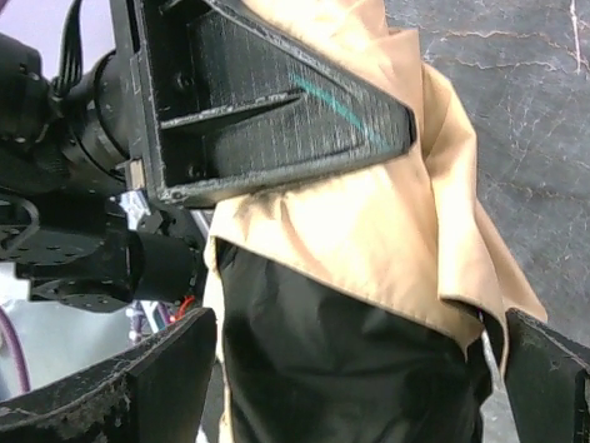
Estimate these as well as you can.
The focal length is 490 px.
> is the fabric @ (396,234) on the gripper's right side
yep
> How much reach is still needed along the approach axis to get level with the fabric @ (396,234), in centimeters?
1cm
